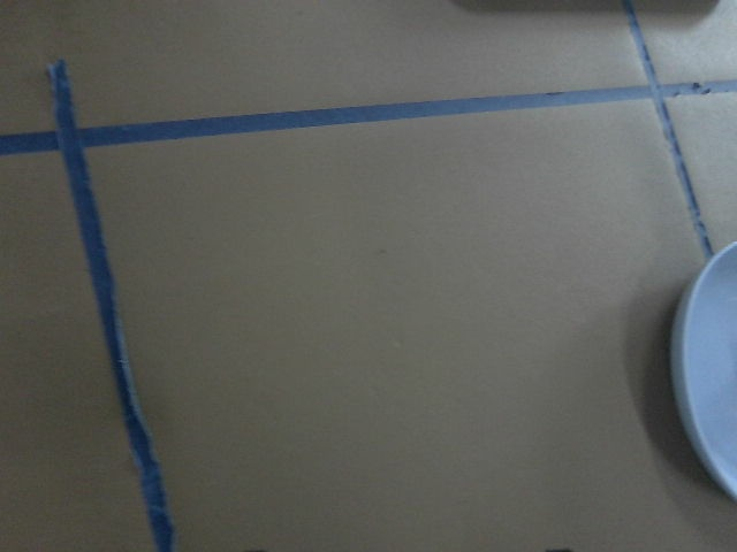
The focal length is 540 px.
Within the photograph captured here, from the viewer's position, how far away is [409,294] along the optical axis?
1.013 ft

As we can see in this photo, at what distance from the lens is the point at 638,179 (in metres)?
0.368

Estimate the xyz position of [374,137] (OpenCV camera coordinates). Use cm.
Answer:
(0.4, -8.6, 32.6)

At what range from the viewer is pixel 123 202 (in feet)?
0.939

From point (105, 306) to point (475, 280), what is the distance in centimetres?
20.4

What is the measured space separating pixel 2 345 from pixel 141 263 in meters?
0.073

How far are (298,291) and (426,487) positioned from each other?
126mm

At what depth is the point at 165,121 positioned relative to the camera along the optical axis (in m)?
0.300

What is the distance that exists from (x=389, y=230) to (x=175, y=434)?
6.25 inches

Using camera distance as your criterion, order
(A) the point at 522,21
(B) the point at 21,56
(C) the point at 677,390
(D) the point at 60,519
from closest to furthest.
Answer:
(D) the point at 60,519
(B) the point at 21,56
(C) the point at 677,390
(A) the point at 522,21

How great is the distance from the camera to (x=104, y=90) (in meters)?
0.291

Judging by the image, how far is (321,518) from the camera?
0.898ft

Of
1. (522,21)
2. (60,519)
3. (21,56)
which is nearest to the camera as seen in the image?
(60,519)

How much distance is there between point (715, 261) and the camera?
35.9 centimetres

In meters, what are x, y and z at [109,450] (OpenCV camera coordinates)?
(-0.125, 0.083, 0.258)

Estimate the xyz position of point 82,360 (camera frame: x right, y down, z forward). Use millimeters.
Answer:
(-141, 40, 263)

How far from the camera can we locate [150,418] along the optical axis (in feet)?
0.879

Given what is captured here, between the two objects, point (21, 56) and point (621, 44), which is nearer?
point (21, 56)

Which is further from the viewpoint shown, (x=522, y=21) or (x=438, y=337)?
(x=522, y=21)

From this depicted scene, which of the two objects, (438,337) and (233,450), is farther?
(438,337)

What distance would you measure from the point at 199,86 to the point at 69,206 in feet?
0.321

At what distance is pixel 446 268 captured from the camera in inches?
12.53

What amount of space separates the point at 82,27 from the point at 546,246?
30.1cm
